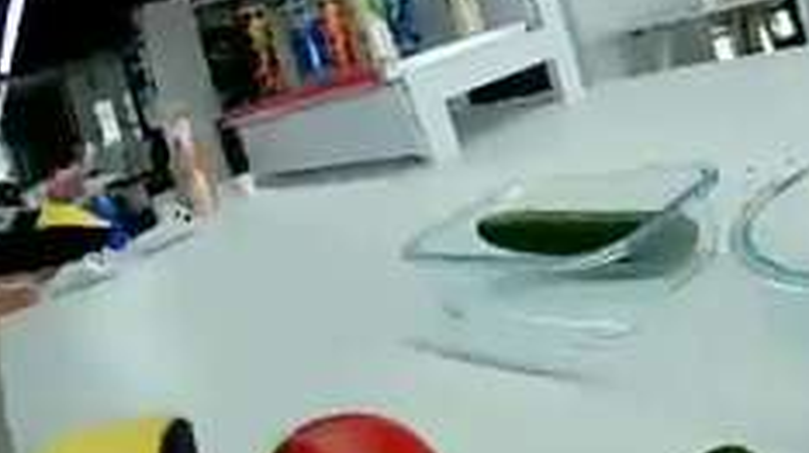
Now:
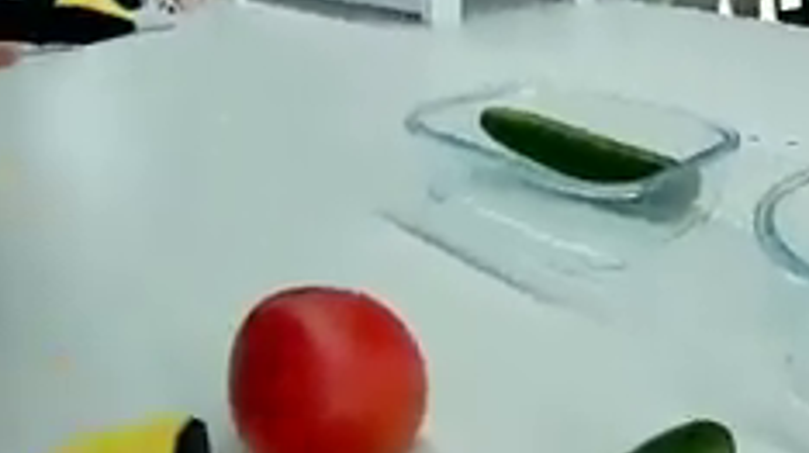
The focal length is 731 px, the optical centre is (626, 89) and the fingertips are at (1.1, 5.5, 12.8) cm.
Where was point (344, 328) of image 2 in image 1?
[366, 452]
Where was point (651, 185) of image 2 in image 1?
[636, 241]
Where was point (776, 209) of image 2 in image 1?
[752, 226]
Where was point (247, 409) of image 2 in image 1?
out of view
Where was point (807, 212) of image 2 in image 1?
[784, 219]
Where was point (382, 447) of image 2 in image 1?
out of view
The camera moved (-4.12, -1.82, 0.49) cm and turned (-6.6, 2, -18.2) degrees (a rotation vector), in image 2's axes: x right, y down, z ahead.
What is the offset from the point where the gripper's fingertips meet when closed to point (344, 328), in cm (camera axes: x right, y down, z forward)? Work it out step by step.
In image 1: (366, 452)
Lens distortion: too large to triangulate
Estimated depth: about 22.3 cm
Right of the camera: about -9.5 cm
Down from the camera: about 8.1 cm
From the fingertips = (right, down, depth) - fingertips = (-9.5, 8.1, 22.3) - (1.1, 5.5, 12.8) = (-10.6, 2.6, 9.5) cm
Would the fingertips close on that exact spot? no
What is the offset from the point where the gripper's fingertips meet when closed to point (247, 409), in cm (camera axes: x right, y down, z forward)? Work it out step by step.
In image 1: out of view, so can't triangulate
Estimated depth: about 20.3 cm
Right of the camera: about -12.7 cm
Down from the camera: about 10.7 cm
From the fingertips = (right, down, depth) - fingertips = (-12.7, 10.7, 20.3) - (1.1, 5.5, 12.8) = (-13.8, 5.2, 7.5) cm
Would the fingertips close on that exact spot? no
